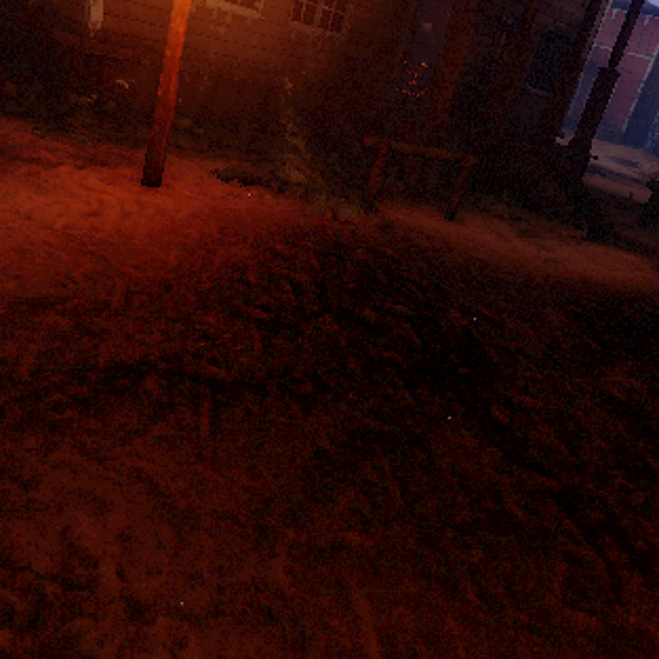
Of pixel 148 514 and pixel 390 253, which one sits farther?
pixel 390 253

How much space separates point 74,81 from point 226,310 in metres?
6.40

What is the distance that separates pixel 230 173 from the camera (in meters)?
8.00

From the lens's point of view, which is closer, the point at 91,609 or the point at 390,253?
the point at 91,609

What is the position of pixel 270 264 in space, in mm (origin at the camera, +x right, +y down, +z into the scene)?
(-526, -580, 5840)

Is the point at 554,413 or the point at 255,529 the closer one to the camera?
the point at 255,529

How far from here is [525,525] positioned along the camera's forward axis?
133 inches

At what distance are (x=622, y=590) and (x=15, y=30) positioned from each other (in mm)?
11347

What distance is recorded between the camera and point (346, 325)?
506cm

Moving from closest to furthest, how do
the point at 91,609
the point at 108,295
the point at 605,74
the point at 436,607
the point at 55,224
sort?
1. the point at 91,609
2. the point at 436,607
3. the point at 108,295
4. the point at 55,224
5. the point at 605,74

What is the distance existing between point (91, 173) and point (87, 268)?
254 centimetres

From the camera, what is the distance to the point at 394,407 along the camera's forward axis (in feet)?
13.5

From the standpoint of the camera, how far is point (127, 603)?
234cm

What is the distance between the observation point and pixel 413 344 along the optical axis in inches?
199

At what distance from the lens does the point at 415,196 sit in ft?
33.9

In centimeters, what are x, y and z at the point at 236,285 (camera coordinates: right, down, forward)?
(-73, -35, 521)

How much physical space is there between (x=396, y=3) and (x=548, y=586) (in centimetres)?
1167

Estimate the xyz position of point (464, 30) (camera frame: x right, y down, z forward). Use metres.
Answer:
(1.93, -4.33, 9.64)

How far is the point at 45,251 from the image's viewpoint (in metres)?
4.77

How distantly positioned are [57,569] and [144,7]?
865 cm

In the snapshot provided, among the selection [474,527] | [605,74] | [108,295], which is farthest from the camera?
[605,74]

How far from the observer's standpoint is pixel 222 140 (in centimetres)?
1011

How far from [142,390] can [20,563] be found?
1.27 metres
